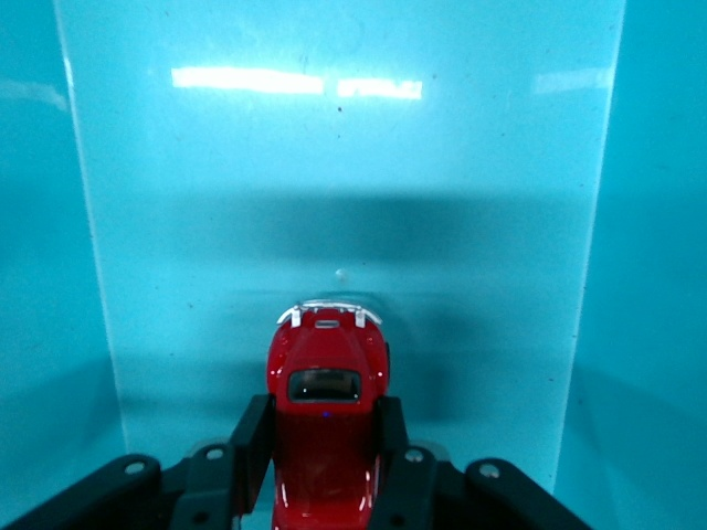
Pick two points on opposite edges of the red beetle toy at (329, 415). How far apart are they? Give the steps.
Real span ~ 3.3 cm
Endpoints: (276, 415), (372, 415)
Span in pixels = 372 - 276 = 96 px
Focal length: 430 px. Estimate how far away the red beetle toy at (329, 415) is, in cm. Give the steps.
Depth = focal length * real span / span in pixels = 430 * 3.3 / 96 = 14.8 cm
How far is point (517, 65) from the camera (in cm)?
17.1
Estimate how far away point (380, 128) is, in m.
0.176
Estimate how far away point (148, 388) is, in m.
0.205
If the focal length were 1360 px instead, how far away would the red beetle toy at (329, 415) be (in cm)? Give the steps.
Depth = focal length * real span / span in pixels = 1360 * 3.3 / 96 = 46.8 cm
